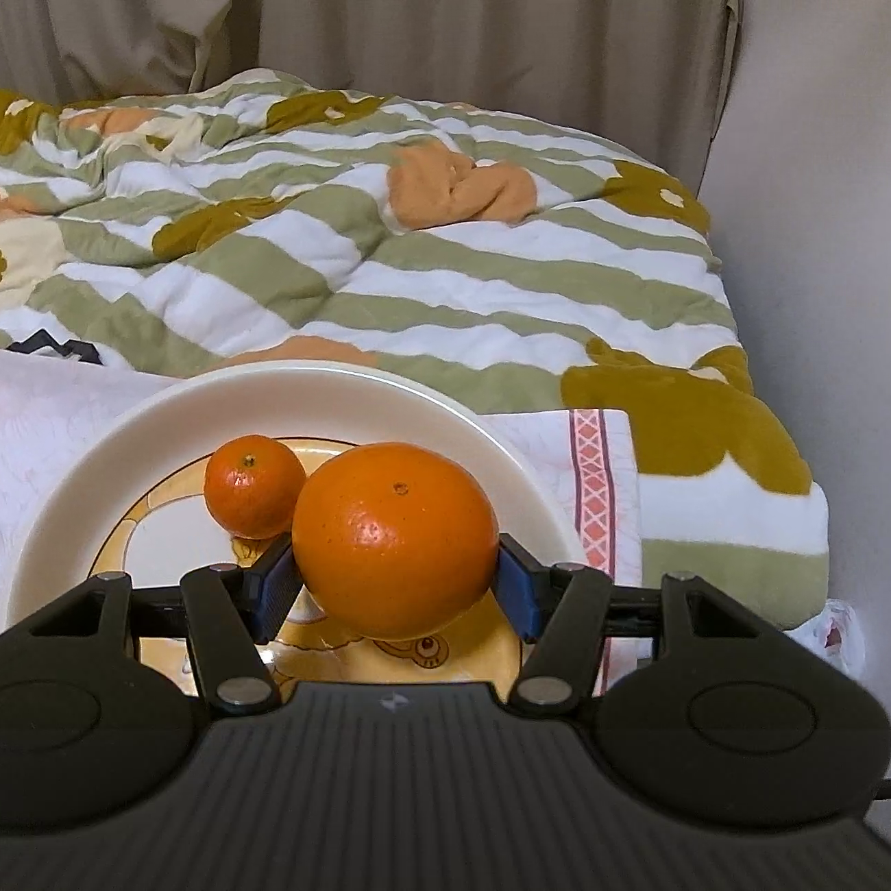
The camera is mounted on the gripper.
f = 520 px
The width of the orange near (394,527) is 5.0 cm.
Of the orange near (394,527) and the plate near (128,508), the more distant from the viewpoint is the plate.
